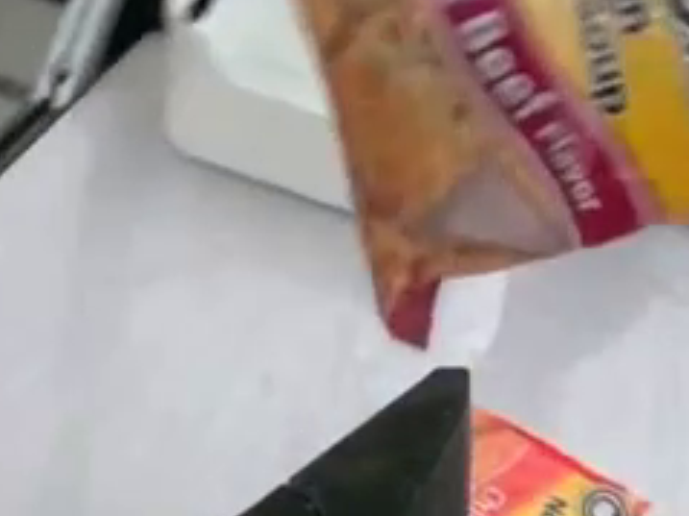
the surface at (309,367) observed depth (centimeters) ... 43.5
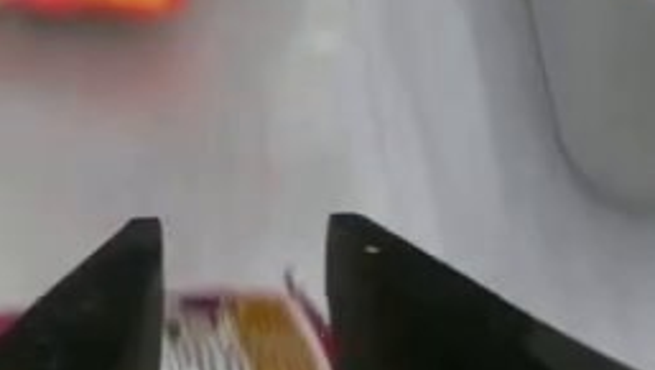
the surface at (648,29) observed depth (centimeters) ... 19.6
